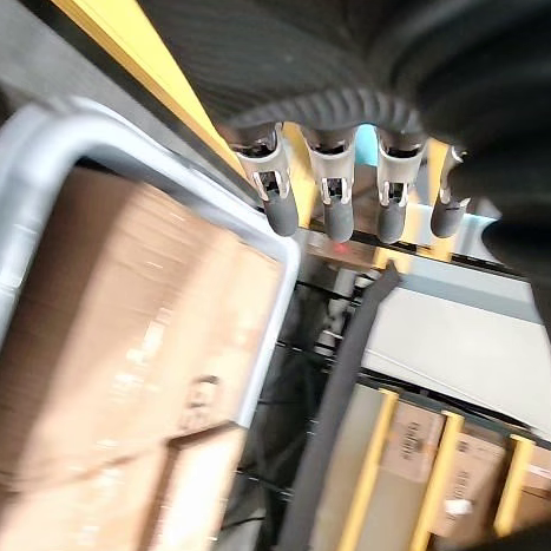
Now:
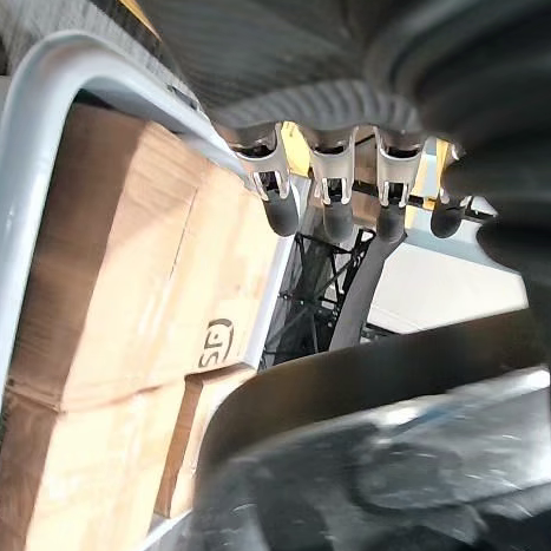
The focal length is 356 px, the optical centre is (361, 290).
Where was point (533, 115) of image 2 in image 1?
on the gripper
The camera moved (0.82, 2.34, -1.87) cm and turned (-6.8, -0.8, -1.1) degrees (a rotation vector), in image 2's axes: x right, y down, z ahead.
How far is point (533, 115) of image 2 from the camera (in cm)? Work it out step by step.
Match in image 1: it moves with the camera, so can't triangulate
Depth ≈ 5.1 cm
